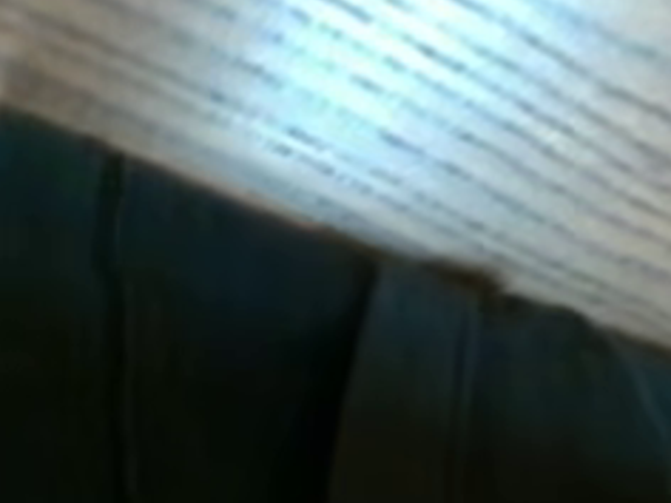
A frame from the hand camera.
What's the camera's distance to the surface at (396, 234) in mm? Answer in a sentence.
The camera's distance to the surface at (396, 234) comes out to 225 mm.

Report the depth value at the surface at (402, 123). I need it in mm. Answer in a sentence.
Seen from the camera, the surface at (402, 123) lies at a depth of 217 mm.

Taking depth into account, what's the distance between the surface at (609, 55) and the surface at (112, 277) in mm? Answer in a sentence.
The distance separating the surface at (609, 55) and the surface at (112, 277) is roughly 128 mm.

Please tell me the depth of the surface at (476, 174) as seen from the camera. I need it in mm. Answer in a sentence.
In camera coordinates, the surface at (476, 174) has a depth of 224 mm.

